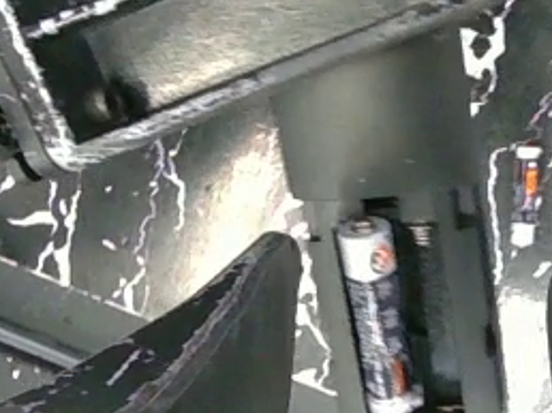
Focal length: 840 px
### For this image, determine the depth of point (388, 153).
approximately 15.7 cm

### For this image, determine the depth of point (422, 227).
approximately 16.2 cm

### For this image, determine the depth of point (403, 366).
approximately 17.0 cm

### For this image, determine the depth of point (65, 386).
approximately 10.1 cm

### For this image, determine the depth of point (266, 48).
approximately 15.1 cm

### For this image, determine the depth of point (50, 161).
approximately 15.3 cm

